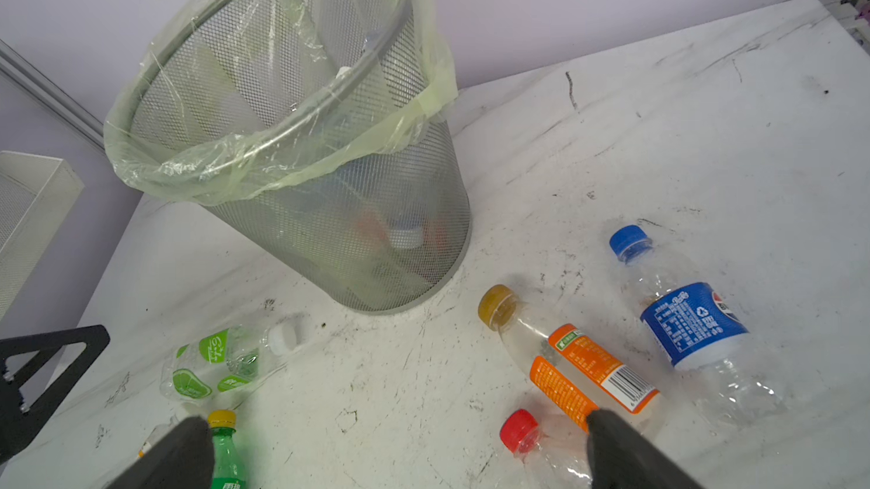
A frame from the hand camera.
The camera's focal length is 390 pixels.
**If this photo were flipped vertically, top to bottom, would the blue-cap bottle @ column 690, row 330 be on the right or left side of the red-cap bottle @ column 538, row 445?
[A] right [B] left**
A

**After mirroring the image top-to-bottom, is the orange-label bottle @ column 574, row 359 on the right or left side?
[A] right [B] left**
A

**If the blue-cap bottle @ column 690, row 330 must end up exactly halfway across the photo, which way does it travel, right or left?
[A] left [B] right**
A

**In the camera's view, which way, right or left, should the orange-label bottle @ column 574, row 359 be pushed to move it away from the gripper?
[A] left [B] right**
B

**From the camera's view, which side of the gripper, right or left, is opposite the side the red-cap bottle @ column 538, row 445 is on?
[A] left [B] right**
A

